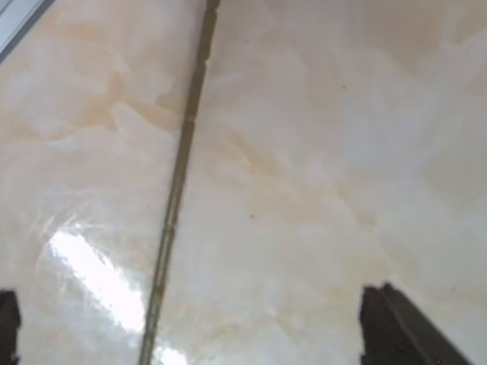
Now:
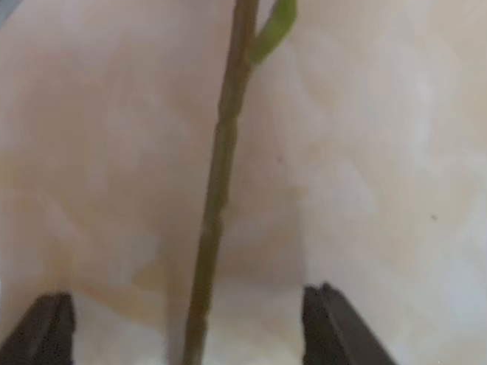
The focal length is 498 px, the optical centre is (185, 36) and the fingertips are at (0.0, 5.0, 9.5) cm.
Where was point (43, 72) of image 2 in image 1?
out of view
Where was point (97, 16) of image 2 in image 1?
out of view
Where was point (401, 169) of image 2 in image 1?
[324, 56]
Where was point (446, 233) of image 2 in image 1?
[352, 98]
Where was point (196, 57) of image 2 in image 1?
out of view
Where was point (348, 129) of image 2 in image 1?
[291, 28]
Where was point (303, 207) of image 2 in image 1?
[260, 71]
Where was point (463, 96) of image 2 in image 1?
[368, 13]
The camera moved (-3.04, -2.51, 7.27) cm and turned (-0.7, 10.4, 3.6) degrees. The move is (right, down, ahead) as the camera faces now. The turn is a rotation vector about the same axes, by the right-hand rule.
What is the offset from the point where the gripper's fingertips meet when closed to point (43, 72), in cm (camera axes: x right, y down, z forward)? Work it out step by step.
In image 1: out of view, so can't triangulate
Estimated depth ≈ 9.9 cm
Right of the camera = (x - centre x) · depth / focal length = (43 - 185) · 9.9 / 498 = -2.8 cm
Down from the camera = (y - centre y) · depth / focal length = (72 - 36) · 9.9 / 498 = 0.7 cm
Offset = (right, down, depth) - fingertips = (-2.8, 0.7, 9.9) - (0.0, 5.0, 9.5) = (-2.8, -4.3, 0.4) cm
Between the fingers? no
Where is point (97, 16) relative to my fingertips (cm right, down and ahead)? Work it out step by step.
In image 1: out of view, so can't triangulate
Estimated depth ≈ 10.0 cm
Right of the camera = (x - centre x) · depth / focal length = (97 - 185) · 10.0 / 498 = -1.8 cm
Down from the camera = (y - centre y) · depth / focal length = (16 - 36) · 10.0 / 498 = -0.4 cm
Offset = (right, down, depth) - fingertips = (-1.8, -0.4, 10.0) - (0.0, 5.0, 9.5) = (-1.8, -5.4, 0.5) cm
Between the fingers? no
